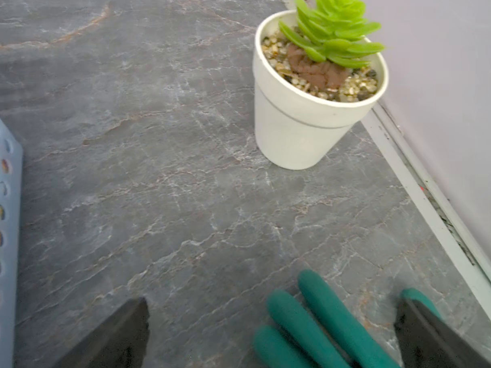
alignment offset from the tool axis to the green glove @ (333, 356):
right: 3.4 centimetres, then down: 6.3 centimetres
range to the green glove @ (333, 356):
14.6 centimetres
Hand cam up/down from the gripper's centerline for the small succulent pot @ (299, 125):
up
